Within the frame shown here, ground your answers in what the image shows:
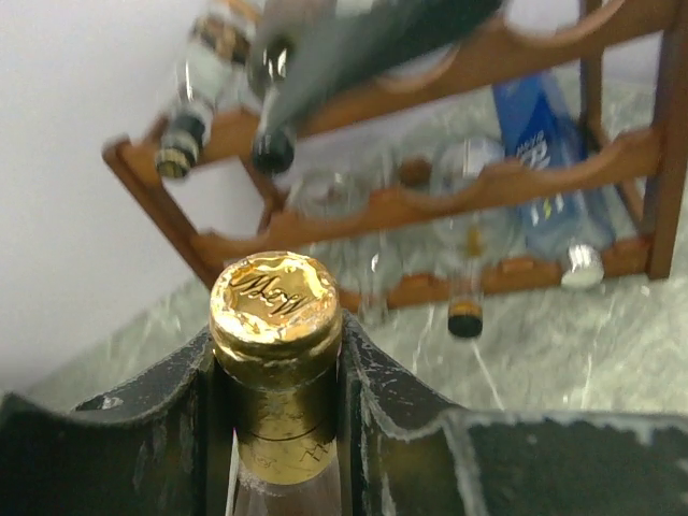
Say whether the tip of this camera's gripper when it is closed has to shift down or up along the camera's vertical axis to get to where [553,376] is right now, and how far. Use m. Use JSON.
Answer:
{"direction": "down", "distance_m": 0.081}

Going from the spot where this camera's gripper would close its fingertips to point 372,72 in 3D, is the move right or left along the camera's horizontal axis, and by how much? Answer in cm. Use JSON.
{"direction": "right", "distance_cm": 2.7}

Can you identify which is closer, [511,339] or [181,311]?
[511,339]

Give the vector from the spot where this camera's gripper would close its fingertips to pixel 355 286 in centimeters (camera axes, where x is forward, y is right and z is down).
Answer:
(35.9, 2.9, 1.3)

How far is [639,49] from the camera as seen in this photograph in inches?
25.45

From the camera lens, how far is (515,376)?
1.343 ft

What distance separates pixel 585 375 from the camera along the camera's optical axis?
39.0 cm

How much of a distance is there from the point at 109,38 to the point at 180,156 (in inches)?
10.69

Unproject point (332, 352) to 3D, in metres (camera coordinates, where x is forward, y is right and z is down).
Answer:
(0.098, -0.003, 0.020)

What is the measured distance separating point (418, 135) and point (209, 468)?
67.9 centimetres

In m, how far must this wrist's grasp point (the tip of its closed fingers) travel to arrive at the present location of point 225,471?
0.055

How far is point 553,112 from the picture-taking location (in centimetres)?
50.6

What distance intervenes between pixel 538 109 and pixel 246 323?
1.688 ft

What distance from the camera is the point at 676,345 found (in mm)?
384

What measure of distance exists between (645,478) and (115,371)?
659 mm

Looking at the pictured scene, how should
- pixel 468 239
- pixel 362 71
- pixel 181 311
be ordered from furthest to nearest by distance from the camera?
pixel 181 311
pixel 468 239
pixel 362 71

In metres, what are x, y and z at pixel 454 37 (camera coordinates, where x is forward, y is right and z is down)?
(0.147, 0.034, -0.069)

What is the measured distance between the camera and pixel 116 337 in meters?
0.641

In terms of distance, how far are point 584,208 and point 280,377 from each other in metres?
0.411

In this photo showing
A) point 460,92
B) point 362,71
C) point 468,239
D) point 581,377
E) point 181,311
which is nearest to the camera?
point 362,71

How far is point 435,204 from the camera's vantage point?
39.9 centimetres

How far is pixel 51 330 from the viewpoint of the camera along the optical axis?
24.20 inches

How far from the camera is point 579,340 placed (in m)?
0.413

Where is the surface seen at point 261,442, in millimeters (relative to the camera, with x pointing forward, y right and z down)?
(108, -20, 44)

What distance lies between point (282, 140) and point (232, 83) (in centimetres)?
13.7

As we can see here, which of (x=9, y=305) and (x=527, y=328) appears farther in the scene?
(x=9, y=305)

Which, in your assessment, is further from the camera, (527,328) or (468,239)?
(468,239)
